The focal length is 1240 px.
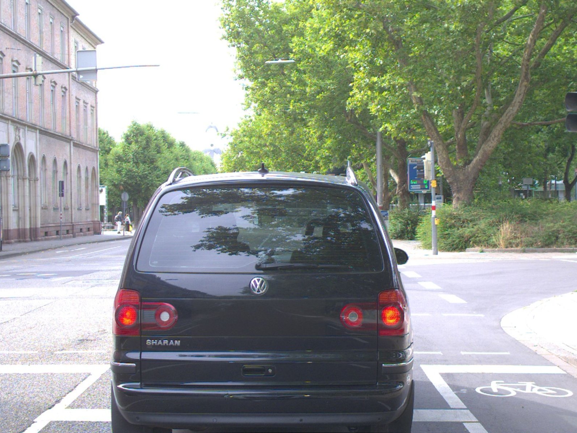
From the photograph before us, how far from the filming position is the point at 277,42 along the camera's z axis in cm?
5963

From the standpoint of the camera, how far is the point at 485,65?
38.0m

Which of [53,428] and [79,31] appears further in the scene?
[79,31]

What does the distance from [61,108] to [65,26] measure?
5144 mm

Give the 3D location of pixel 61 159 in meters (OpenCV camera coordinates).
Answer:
(-12.47, -3.11, 68.02)

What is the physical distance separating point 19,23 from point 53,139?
887cm

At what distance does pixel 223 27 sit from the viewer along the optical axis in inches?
2308

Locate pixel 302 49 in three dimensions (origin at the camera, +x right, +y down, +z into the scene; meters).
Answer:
(0.66, -7.94, 59.29)

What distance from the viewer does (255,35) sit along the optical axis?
57945mm

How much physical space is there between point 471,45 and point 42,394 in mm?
27126

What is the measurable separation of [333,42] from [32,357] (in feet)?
142

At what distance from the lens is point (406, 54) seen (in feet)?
126

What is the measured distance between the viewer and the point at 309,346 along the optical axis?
6450mm

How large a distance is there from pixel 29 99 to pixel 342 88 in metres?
16.0

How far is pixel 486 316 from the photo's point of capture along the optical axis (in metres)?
16.8

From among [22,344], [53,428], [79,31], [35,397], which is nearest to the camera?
[53,428]

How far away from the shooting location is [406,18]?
3785 centimetres

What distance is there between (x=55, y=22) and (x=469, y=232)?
3532 cm

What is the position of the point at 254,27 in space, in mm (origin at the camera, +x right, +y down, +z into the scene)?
(-1617, -8934, 58857)

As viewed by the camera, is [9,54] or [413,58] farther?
[9,54]

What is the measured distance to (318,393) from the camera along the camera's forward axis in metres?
6.42

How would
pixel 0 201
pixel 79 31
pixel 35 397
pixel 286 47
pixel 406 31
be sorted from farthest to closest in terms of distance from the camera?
pixel 79 31
pixel 286 47
pixel 0 201
pixel 406 31
pixel 35 397

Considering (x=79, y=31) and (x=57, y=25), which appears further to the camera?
(x=79, y=31)
